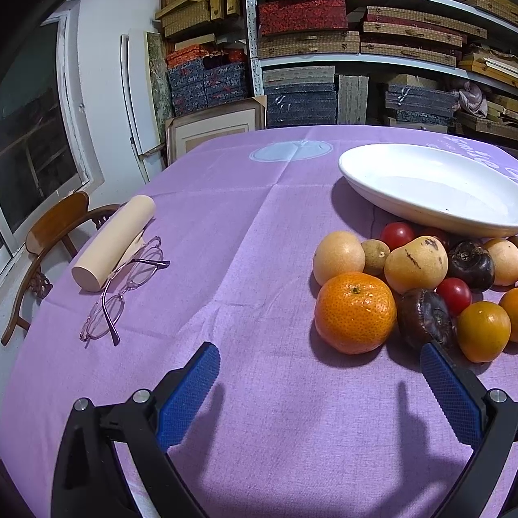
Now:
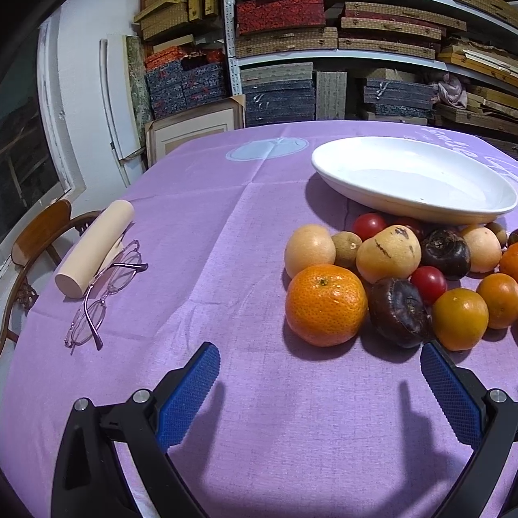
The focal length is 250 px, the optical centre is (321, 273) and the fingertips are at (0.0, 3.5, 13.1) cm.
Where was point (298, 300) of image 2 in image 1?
[330, 307]
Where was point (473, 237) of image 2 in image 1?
[497, 251]
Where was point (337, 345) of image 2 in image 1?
[365, 353]
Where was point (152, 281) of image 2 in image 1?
[173, 278]
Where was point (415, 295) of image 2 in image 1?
[442, 306]
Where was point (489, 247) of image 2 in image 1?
[512, 261]
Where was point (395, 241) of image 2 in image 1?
[425, 251]
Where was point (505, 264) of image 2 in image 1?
out of view
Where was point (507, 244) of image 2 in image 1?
out of view
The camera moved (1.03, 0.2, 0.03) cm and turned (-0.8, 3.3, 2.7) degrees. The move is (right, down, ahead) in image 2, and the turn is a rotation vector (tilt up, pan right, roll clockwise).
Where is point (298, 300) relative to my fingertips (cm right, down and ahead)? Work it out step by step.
Match in image 1: (330, 307)
Lens distortion: small
Without the rotation = (330, 307) rotated by (0.8, -3.3, -2.7) degrees = (317, 303)
Parallax in x = 317 - 298 = 19 px
Pixels from centre = 317 - 321 = -4 px
Depth = (focal length * move right - pixels from centre * move ahead) / parallax = (250 * 1.03 - (-4) * 0.03) / 19 = (257.5 - (-0.12)) / 19 = 257.62 / 19 = 13.6 cm
Right of the camera = (x - centre x) * depth / focal length = (298 - 321) * 13.6 / 250 = -1.3 cm
Down from the camera = (y - centre y) * depth / focal length = (300 - 273) * 13.6 / 250 = 1.5 cm
From the fingertips = (right, down, depth) - fingertips = (-1.3, 1.5, 13.6) - (0.0, 3.5, 13.1) = (-1.3, -2.0, 0.5) cm
Is that point where the fingertips would close? maybe
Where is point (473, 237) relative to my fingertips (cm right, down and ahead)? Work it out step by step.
Match in image 1: (497, 251)
Lens distortion: too large to triangulate
Depth by eye: about 17.8 cm
Right of the camera: about 12.6 cm
Down from the camera: about -2.9 cm
From the fingertips = (right, down, depth) - fingertips = (12.6, -2.9, 17.8) - (0.0, 3.5, 13.1) = (12.6, -6.4, 4.7) cm
Is that point where the fingertips would close? no
